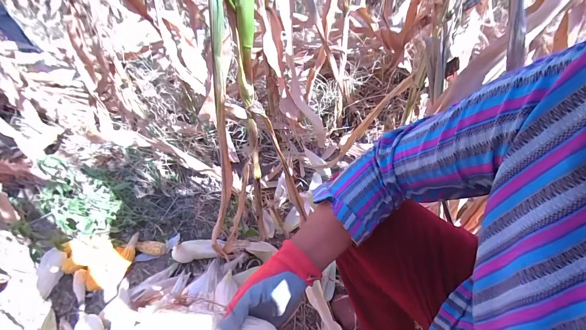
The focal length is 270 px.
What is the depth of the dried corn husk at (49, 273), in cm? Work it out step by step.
Opposite edges: (65, 252), (42, 297)
Actual size ≈ 16.0 cm
Size in the image = √((65 - 42)² + (297 - 252)²) = 51 px
Depth = focal length × actual size / size in the image = 270 × 16.0 / 51 = 84.7 cm
